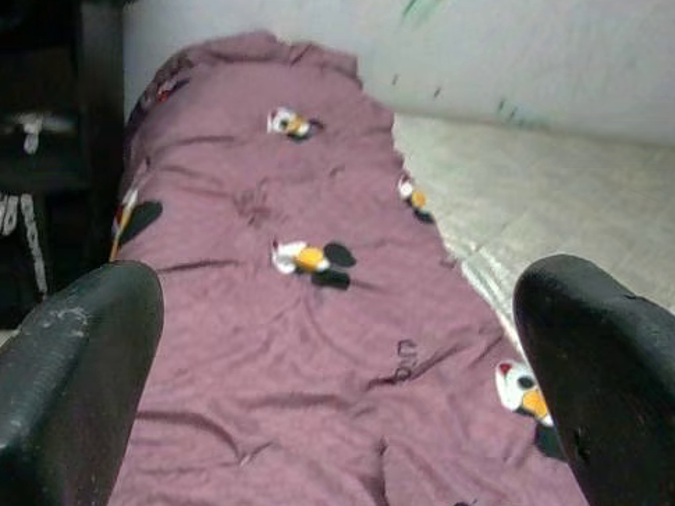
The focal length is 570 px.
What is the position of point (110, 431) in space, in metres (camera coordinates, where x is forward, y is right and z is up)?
(0.076, -0.031, -0.025)

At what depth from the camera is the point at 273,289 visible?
0.734 meters

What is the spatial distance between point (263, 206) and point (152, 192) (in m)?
0.180

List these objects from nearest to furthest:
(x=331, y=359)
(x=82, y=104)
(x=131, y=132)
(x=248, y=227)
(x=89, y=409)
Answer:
(x=89, y=409) → (x=331, y=359) → (x=248, y=227) → (x=82, y=104) → (x=131, y=132)

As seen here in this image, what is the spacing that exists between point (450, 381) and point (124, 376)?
1.949 ft

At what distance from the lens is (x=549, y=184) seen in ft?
4.137

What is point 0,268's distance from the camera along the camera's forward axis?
1.024 metres

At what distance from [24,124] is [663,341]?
3.766ft

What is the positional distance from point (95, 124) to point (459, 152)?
0.790 m

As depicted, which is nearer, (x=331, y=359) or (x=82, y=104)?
(x=331, y=359)

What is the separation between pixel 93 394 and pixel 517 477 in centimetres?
52.5

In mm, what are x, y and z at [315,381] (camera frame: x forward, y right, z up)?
(597, -24, -135)

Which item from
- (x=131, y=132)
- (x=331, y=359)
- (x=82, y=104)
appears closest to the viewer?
(x=331, y=359)

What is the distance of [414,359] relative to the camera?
65.3 cm

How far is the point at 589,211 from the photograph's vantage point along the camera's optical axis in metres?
1.177

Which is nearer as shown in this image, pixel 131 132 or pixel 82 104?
pixel 82 104

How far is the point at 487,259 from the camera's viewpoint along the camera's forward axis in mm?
932

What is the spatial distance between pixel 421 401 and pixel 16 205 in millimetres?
813

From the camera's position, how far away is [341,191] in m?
0.973

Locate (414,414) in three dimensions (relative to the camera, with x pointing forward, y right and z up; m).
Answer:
(0.591, 0.078, -0.167)

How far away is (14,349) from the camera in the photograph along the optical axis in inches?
2.53

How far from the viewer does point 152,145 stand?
1.034m

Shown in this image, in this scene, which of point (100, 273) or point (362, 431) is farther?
point (362, 431)
